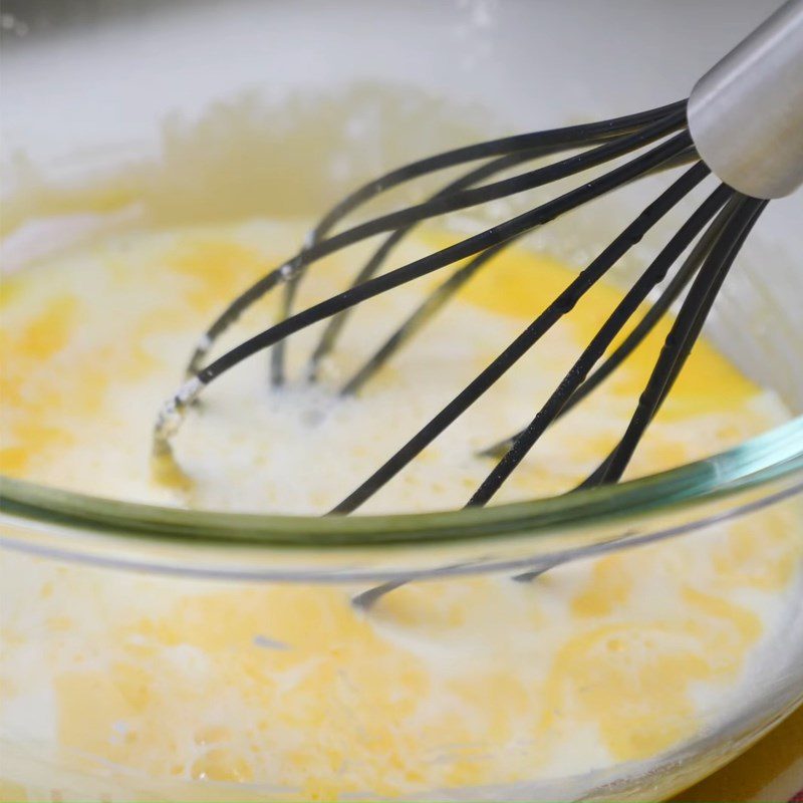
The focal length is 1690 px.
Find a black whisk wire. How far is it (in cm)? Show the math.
Pixel: (437, 256)
Endpoints: (200, 372), (690, 140)
Apparent span = √((690 − 200)² + (372 − 140)²) = 542 px
True span ≈ 10.5 cm
Depth = focal length × true span ÷ apparent span = 1690 × 10.5 ÷ 542 = 32.7 cm
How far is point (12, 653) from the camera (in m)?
0.294
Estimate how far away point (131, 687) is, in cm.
28.9
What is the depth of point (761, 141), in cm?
29.0
